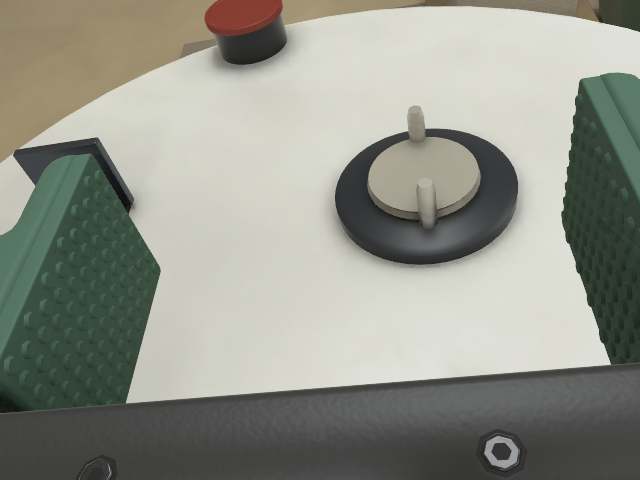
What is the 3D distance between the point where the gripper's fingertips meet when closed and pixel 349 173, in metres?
0.473

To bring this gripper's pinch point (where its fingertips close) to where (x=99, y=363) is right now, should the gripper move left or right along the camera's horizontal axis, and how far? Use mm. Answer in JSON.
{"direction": "left", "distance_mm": 47}

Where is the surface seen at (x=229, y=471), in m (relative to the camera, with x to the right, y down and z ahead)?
(-0.010, 0.024, 0.064)

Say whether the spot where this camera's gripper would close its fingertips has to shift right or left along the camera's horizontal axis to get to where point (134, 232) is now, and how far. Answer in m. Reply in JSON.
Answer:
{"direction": "left", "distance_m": 0.046}

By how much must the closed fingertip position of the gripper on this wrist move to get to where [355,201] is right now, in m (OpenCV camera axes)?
(0.030, -0.025, 0.442)

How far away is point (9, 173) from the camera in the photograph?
743 mm

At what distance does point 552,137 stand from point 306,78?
1.004 feet

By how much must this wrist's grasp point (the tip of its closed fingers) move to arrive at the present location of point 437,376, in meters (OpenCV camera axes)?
(0.084, 0.113, 0.326)

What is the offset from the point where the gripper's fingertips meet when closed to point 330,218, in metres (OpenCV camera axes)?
(0.007, -0.010, 0.456)

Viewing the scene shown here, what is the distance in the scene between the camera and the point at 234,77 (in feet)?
2.584

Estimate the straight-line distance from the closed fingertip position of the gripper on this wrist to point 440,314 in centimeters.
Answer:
38.0

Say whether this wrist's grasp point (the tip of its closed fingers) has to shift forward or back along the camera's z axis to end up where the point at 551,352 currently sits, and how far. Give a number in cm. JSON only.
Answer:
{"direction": "forward", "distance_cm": 32.1}

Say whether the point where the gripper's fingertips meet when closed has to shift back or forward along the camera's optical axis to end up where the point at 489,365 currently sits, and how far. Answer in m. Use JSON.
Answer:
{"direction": "forward", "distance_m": 0.323}

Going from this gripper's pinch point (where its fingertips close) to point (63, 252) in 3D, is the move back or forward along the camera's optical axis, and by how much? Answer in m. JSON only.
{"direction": "back", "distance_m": 0.020}

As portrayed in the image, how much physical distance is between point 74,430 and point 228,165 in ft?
2.009

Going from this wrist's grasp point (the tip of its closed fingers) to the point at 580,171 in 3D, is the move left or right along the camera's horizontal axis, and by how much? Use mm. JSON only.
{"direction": "right", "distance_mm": 46}

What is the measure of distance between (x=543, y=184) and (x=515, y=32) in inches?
10.33

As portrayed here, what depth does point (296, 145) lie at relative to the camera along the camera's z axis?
2.201 ft

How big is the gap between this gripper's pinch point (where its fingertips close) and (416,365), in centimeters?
35.9

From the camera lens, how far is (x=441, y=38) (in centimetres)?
75.5
